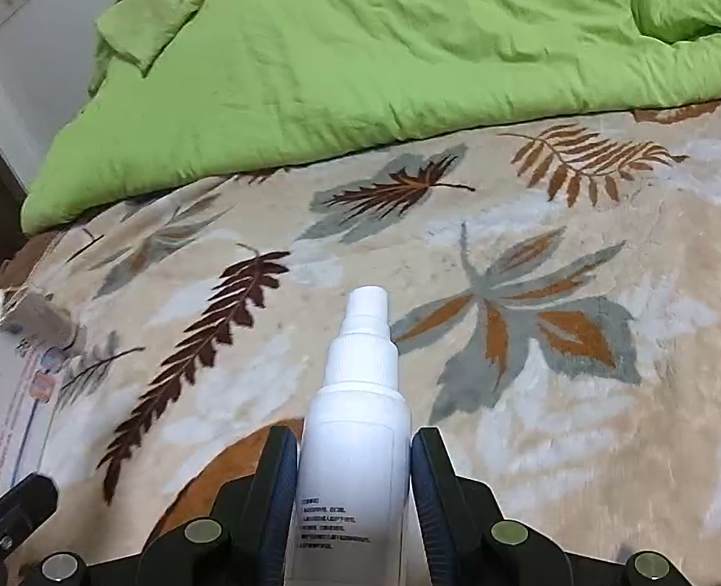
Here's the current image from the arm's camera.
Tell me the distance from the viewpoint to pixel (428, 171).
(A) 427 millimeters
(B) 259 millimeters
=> (A)
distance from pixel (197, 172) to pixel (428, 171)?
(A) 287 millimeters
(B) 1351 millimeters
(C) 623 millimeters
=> (A)
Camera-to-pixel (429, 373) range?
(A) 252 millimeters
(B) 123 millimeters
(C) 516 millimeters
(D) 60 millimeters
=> (A)
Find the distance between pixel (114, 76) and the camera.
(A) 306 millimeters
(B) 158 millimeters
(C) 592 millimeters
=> (C)
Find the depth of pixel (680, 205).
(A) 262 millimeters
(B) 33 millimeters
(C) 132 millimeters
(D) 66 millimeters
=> (A)
